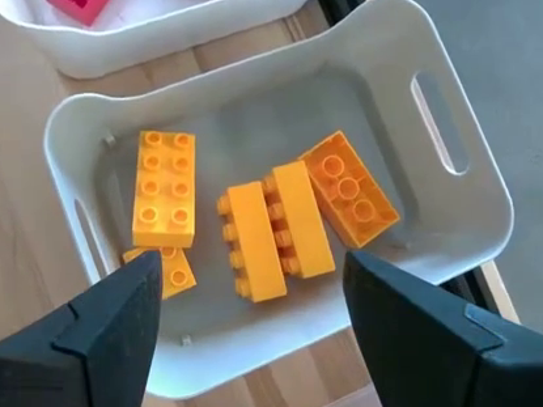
Q1. For a loop over y counting up from 0 in top-left-origin pixel coordinates, which is reached first, the orange block seen at 178,278 or the small yellow-orange plastic brick seen at 242,208?
A1. The small yellow-orange plastic brick

Q2. Which direction, left or right, must x grow across the image so that the yellow-orange block seen at 353,202 gets a smaller x than the orange block seen at 178,278?
A2. Left

Q3. Viewing this image upside down (turned, not mirrored), which side of the orange block seen at 178,278 is the yellow-orange block seen at 353,202 on, right or left?
A3. Left

